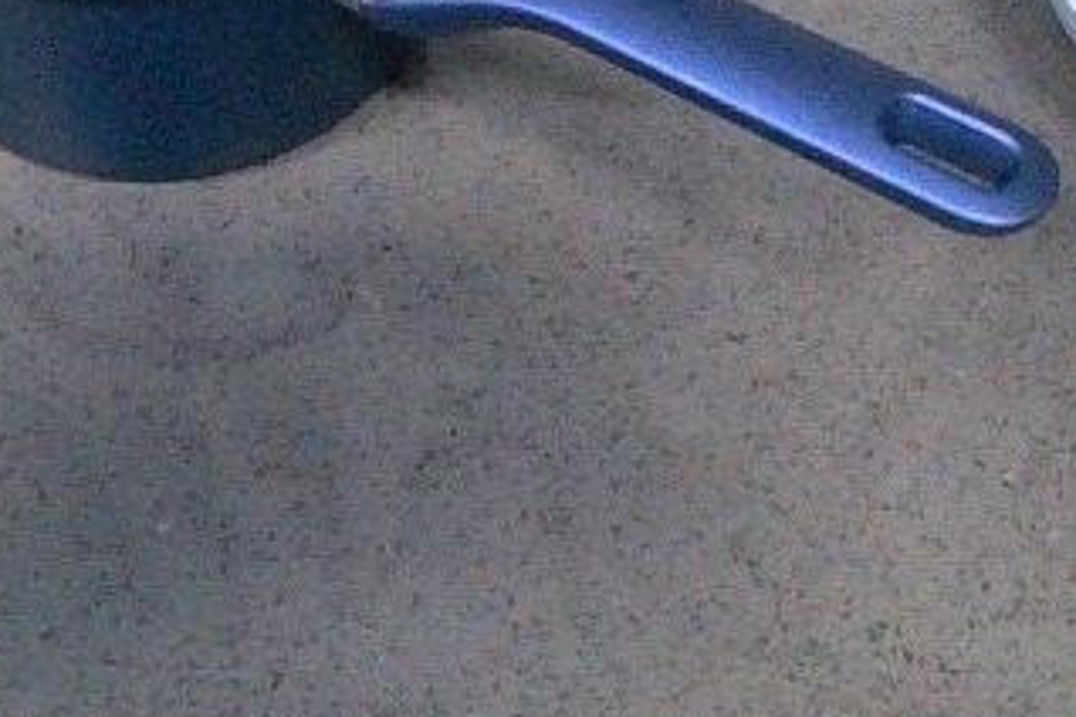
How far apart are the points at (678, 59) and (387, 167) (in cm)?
12.2
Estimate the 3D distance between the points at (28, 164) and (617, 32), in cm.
18.6
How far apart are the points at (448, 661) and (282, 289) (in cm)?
11.1
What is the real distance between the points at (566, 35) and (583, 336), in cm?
9.1
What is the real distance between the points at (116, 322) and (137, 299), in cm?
0.8
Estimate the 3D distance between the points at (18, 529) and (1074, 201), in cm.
30.3
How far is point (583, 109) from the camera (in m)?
0.40
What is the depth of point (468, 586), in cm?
31.1
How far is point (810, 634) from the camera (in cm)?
30.4
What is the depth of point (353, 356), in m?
0.35
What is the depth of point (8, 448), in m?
0.33
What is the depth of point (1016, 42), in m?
0.43
